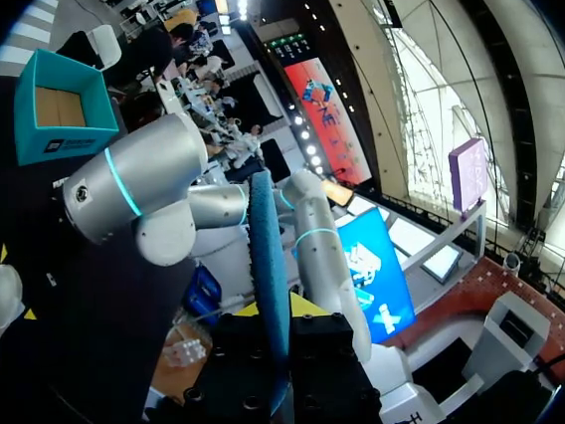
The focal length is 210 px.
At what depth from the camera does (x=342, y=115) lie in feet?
19.511

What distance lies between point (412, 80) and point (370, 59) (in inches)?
52.24

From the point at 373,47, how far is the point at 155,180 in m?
6.481

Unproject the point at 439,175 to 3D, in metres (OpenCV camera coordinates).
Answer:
(4.077, -0.954, 4.319)

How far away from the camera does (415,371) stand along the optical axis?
121.0cm

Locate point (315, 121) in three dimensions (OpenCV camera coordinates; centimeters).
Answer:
(101.9, -276.8, 600.5)

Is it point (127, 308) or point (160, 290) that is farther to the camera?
point (160, 290)

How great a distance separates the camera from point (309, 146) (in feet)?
21.179

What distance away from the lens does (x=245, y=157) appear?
3.160 m

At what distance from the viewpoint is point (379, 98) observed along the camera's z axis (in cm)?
473.1

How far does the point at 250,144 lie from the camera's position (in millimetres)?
3049

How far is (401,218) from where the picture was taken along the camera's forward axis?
3531 millimetres

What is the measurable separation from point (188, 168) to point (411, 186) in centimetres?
630.8

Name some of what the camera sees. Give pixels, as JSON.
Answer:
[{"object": "insole", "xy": [266, 247]}]

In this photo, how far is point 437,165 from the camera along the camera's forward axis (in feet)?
14.676

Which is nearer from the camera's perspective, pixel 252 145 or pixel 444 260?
pixel 444 260

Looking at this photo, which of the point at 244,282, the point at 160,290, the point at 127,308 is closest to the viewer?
the point at 127,308

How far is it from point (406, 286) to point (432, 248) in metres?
0.628
